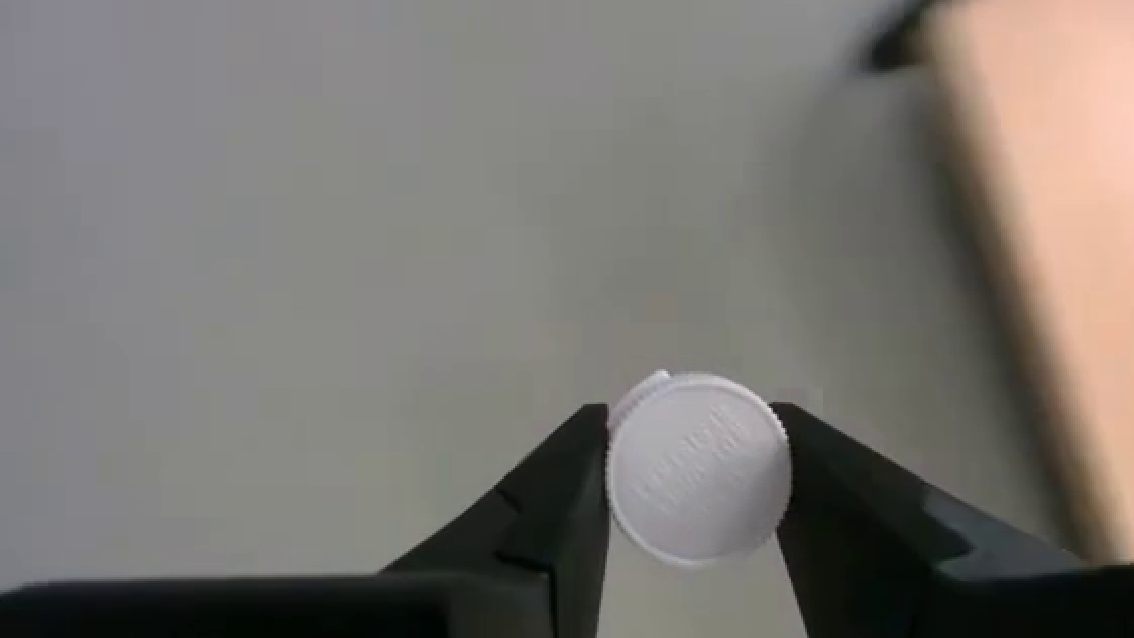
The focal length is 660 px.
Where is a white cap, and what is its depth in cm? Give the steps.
Position in the image: (697, 469)
Edge pixels: (699, 374), (699, 566)
Size in the image = 566 − 374 = 192 px
Real size ≈ 2.7 cm
Distance = focal length × real size ÷ size in the image = 660 × 2.7 ÷ 192 = 9.3 cm
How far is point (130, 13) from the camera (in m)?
0.205
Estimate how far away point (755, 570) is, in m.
0.225
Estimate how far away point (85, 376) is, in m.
0.202
